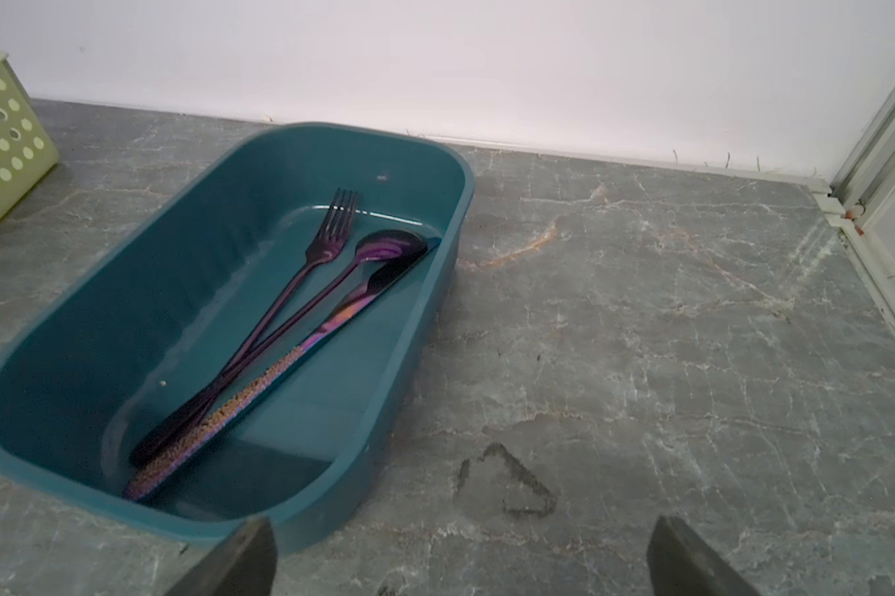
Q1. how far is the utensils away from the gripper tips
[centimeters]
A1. 20.5 centimetres

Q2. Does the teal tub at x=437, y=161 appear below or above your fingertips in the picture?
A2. above

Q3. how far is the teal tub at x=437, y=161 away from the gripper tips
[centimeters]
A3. 24.5 centimetres

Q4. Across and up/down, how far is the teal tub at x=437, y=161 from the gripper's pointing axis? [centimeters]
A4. left by 1.2 centimetres; up by 2.5 centimetres

